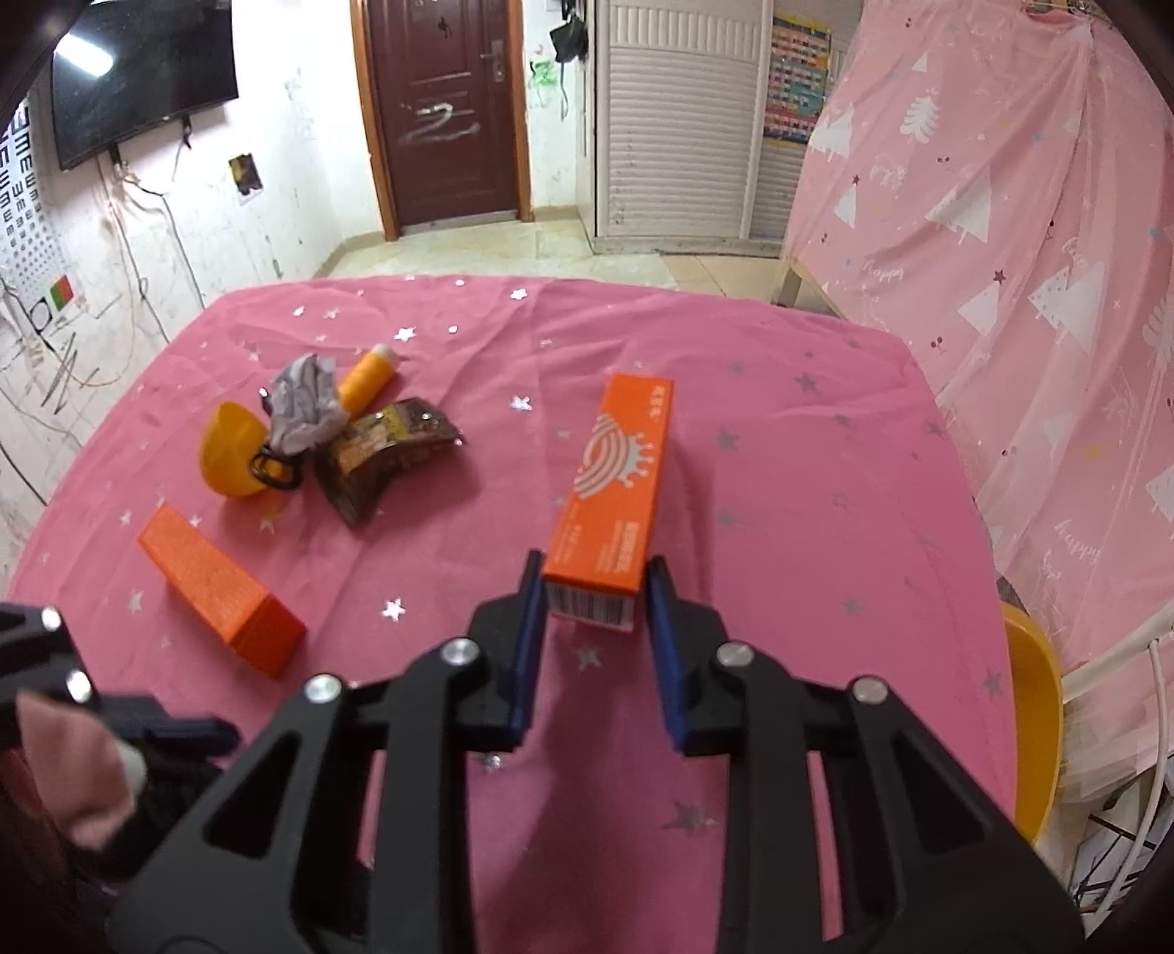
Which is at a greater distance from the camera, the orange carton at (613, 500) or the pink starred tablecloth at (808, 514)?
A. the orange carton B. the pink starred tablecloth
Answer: B
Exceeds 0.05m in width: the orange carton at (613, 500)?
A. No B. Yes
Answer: A
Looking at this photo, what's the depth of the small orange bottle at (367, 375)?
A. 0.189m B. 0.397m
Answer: A
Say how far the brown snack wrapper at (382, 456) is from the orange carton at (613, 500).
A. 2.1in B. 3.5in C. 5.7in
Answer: B
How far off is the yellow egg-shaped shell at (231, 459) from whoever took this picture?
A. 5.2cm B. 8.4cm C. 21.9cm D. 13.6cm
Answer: D
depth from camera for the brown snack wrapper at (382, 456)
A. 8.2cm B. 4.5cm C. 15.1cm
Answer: C
